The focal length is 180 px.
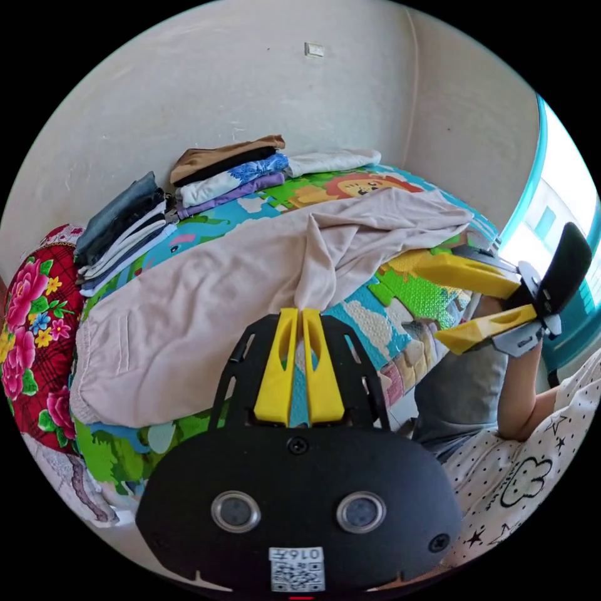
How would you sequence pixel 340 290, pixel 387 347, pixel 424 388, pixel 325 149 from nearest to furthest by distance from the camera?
pixel 387 347 → pixel 340 290 → pixel 424 388 → pixel 325 149

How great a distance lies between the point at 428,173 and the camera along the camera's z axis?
3.530 feet

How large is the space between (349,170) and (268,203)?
0.462 meters

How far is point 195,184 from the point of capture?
1.440ft

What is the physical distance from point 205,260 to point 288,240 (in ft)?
0.571

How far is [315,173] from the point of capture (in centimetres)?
62.5

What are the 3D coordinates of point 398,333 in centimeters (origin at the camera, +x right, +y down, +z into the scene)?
(14.4, 4.1, 23.7)

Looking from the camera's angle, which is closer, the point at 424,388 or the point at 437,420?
the point at 437,420

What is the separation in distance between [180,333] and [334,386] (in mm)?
253

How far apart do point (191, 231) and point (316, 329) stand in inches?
21.03

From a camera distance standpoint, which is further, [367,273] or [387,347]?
[367,273]

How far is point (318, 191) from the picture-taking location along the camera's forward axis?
1.643 feet

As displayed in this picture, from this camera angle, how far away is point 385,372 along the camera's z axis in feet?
0.721

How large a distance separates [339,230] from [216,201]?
0.453m

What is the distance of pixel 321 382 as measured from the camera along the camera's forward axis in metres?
0.072

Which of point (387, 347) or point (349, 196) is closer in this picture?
point (387, 347)

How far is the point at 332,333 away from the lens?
9.8 cm

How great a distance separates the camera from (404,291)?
0.271 m

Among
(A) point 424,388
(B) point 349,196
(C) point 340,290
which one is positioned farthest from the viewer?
(B) point 349,196

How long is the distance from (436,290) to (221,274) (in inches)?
15.44

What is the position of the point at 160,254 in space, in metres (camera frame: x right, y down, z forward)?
(-0.406, -0.148, 0.400)

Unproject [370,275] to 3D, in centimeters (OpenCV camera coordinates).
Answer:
(11.5, -5.1, 28.1)

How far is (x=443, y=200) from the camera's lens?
1.547ft
